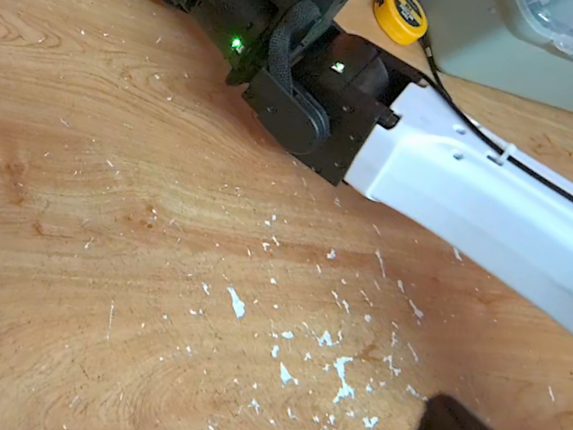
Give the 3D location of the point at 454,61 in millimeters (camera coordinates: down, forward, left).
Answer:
(-158, 639, -173)

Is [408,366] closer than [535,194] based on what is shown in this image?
No

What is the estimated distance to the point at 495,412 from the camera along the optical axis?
527mm

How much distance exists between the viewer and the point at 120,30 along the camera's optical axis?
377 mm

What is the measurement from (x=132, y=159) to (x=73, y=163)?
43mm

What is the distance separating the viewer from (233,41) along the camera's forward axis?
343 mm

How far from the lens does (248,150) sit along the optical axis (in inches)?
16.92

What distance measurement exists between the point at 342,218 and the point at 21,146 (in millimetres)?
264

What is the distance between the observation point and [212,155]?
40.5 cm

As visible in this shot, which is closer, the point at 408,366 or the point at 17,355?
the point at 17,355

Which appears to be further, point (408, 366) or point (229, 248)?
point (408, 366)

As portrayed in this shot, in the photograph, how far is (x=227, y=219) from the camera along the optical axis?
1.305ft

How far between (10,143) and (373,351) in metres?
0.299

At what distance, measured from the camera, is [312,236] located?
1.474ft

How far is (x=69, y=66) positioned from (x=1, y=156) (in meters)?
0.081

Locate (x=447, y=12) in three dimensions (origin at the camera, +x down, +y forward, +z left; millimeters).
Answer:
(-208, 635, -168)

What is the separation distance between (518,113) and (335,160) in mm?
460

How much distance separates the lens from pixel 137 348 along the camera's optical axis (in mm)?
327

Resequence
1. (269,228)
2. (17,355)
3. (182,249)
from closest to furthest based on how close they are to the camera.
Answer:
(17,355) → (182,249) → (269,228)

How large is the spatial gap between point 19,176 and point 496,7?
19.64 inches

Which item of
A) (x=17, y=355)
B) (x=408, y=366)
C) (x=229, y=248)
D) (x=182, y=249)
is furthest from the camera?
(x=408, y=366)

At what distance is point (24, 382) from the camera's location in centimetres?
27.8

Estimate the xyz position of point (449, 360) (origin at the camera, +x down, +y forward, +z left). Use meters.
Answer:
(0.101, 0.509, -0.118)
